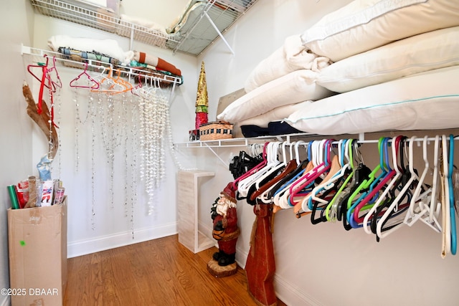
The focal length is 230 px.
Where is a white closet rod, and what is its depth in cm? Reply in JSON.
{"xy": [104, 65], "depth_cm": 212.0}
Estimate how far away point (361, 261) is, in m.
1.215
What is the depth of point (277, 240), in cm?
165.5
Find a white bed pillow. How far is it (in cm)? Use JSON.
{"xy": [275, 95], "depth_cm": 122.2}
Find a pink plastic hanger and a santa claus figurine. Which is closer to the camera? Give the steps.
Pink plastic hanger: pixel (88, 79), depth ≈ 216.2 cm
Santa claus figurine: pixel (224, 233), depth ≈ 185.4 cm
Compare the depths: 185.4 < 216.2
Closer: santa claus figurine
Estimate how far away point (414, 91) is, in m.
0.777
